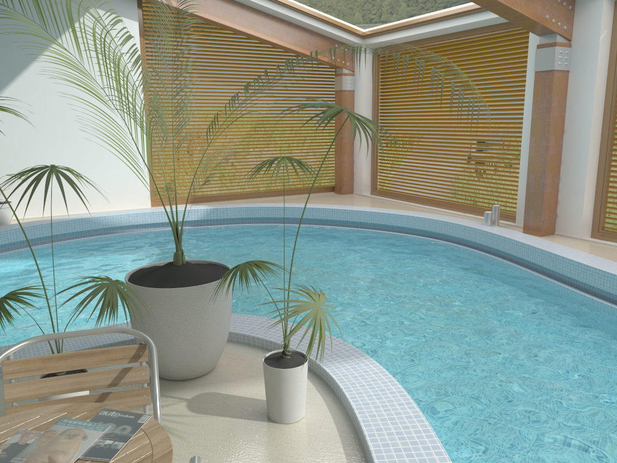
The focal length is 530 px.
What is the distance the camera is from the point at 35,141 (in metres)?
8.79

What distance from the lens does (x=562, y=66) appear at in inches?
272

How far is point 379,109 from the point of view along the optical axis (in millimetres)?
11248

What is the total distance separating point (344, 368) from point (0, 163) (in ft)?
25.1

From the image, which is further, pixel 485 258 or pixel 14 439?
pixel 485 258

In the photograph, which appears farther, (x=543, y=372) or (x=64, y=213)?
(x=64, y=213)

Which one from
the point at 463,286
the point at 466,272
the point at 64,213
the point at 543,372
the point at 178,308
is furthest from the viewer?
the point at 64,213

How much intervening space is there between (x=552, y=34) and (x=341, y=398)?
5930 millimetres

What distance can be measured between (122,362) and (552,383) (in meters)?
3.01

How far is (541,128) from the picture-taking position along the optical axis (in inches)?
280

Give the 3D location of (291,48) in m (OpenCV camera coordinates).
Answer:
(-0.32, -3.56, 10.39)

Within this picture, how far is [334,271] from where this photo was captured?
6.65 meters

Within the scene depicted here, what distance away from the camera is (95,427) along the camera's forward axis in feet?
5.03

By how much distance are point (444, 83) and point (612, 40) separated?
3230mm

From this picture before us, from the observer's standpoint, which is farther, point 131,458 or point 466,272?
point 466,272

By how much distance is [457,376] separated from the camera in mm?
3913

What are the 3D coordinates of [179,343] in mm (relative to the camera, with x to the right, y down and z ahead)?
(-762, 662, 3167)

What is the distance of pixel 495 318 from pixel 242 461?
10.7ft

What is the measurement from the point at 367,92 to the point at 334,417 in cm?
906

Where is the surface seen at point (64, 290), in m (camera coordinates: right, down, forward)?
(-1.15, 0.28, 2.53)

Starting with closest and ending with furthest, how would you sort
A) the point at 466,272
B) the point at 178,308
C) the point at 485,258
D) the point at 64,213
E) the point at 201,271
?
the point at 178,308
the point at 201,271
the point at 466,272
the point at 485,258
the point at 64,213

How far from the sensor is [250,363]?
357cm

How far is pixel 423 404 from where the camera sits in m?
3.54
